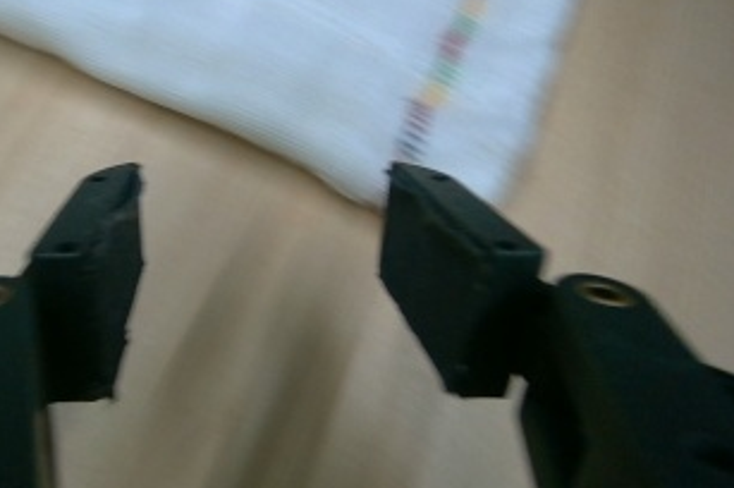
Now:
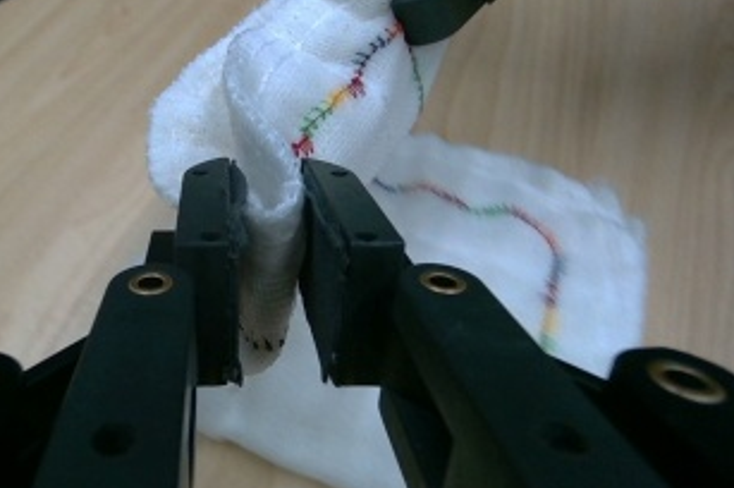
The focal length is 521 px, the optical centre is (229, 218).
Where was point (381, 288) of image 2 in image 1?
on the gripper
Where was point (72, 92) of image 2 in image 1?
out of view
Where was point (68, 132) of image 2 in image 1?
out of view
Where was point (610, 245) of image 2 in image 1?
out of view
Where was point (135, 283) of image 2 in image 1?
on the gripper
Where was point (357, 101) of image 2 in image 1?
out of view
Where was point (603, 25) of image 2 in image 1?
out of view
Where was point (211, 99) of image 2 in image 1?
out of view
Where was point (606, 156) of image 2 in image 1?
out of view
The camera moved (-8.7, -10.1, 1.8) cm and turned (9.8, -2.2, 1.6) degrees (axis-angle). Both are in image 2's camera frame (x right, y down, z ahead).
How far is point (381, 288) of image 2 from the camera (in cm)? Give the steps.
In image 1: it moves with the camera, so can't triangulate
Depth ≈ 7.6 cm
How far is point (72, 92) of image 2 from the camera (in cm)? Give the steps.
In image 1: out of view, so can't triangulate
Depth ≈ 25.8 cm
